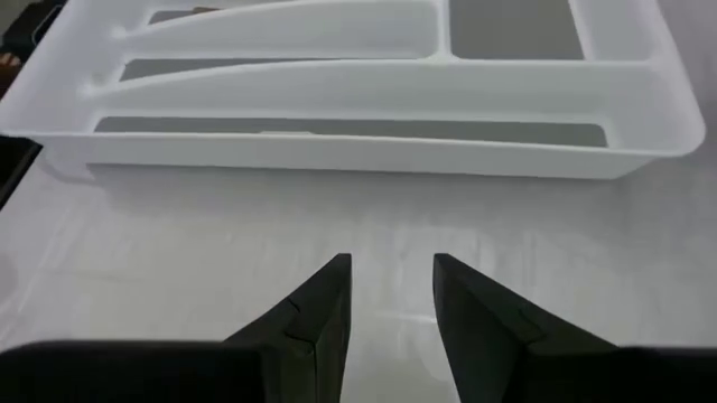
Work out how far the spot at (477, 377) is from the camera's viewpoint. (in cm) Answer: 7.5 cm.
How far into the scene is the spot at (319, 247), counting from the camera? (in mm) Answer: 213 mm.
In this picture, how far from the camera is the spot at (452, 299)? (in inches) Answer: 3.5 in.
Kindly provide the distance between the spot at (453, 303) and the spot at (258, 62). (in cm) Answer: 25.5 cm.
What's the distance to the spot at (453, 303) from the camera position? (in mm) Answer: 88 mm.
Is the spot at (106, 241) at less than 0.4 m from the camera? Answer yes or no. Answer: Yes.
